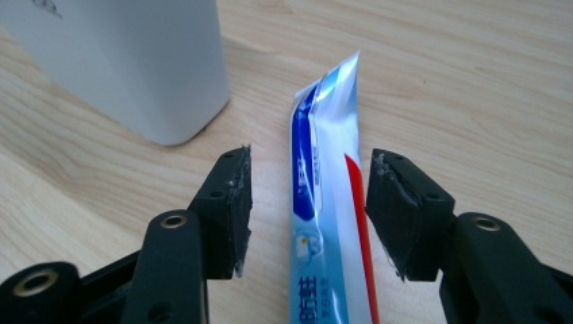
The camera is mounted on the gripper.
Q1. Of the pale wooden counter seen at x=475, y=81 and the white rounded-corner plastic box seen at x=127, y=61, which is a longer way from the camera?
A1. the pale wooden counter

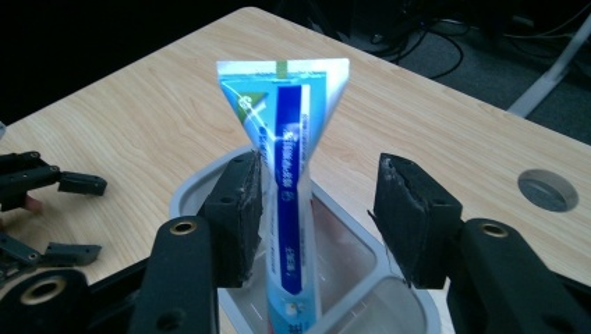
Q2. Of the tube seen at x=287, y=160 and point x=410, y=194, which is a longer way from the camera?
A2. the tube seen at x=287, y=160

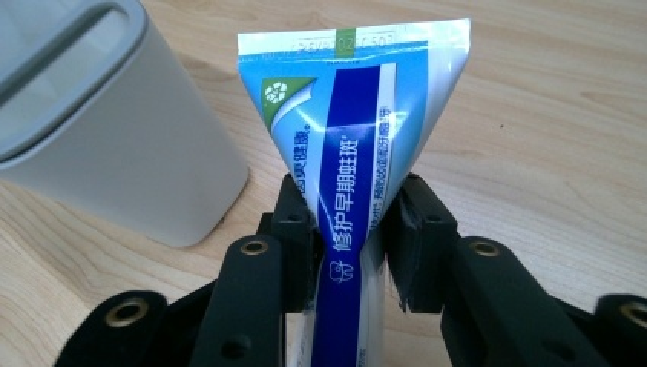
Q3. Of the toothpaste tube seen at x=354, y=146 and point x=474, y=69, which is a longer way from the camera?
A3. point x=474, y=69

